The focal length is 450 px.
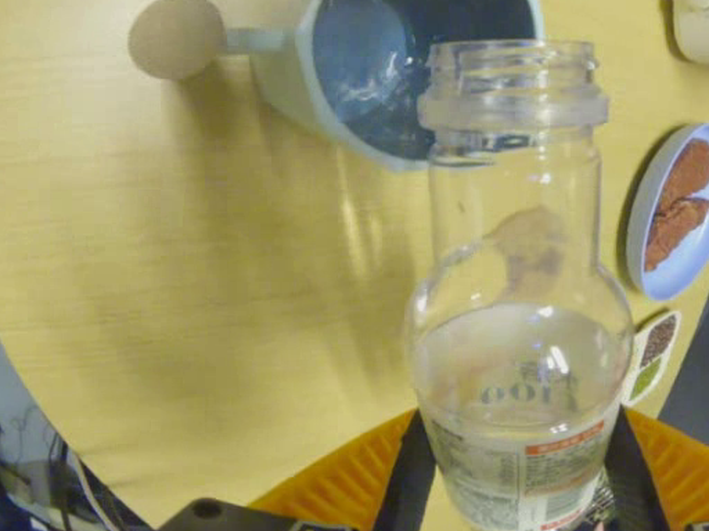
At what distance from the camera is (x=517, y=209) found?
8.6cm

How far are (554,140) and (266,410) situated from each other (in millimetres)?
295

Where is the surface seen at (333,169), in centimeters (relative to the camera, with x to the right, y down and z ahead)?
(-1.5, -6.2, 25.9)

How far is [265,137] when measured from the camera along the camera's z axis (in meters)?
0.239

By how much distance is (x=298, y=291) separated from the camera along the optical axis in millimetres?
283

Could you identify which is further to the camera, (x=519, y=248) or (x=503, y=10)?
(x=503, y=10)

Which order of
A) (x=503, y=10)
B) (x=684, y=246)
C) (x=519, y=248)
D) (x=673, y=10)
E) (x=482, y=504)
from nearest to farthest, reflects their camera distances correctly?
(x=519, y=248), (x=482, y=504), (x=503, y=10), (x=673, y=10), (x=684, y=246)

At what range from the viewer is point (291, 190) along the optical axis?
0.256 meters

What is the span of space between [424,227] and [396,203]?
28 millimetres

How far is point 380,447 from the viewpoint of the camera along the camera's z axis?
12.9 centimetres

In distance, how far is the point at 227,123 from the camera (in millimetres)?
229

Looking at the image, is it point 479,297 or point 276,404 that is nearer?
point 479,297

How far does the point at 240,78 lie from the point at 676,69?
37.9cm

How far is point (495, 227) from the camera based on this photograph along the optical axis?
0.090 meters

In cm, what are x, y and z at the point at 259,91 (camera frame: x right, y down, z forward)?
(-5.8, -10.2, 22.6)

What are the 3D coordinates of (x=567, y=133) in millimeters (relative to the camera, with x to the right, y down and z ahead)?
(40, -30, 77)

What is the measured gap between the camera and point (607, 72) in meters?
0.287

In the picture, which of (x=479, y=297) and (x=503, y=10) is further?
(x=503, y=10)

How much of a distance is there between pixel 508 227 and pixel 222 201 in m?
0.194

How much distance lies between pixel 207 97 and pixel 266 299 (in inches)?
5.40

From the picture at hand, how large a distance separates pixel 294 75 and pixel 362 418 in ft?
0.960

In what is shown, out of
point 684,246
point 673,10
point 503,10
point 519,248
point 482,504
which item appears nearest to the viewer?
point 519,248

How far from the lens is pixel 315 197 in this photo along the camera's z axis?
0.262 meters
